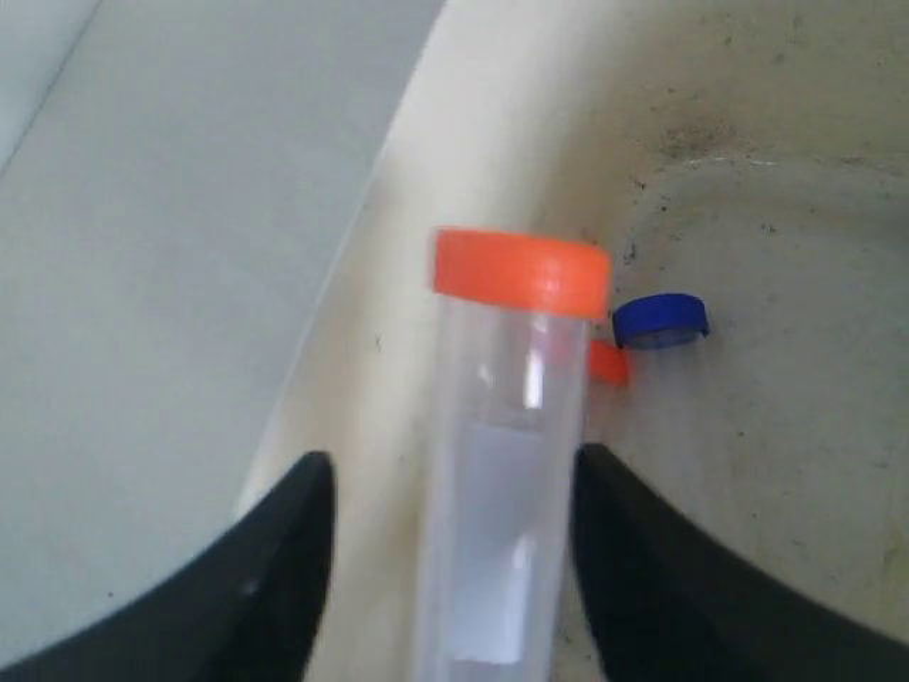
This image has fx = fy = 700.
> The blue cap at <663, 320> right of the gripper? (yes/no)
Yes
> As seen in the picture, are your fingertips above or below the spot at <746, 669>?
Above
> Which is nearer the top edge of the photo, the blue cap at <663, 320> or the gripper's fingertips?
The blue cap at <663, 320>
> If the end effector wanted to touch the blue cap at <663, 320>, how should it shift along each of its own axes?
Right by 8.4 cm, down by 2.4 cm, forward by 15.0 cm
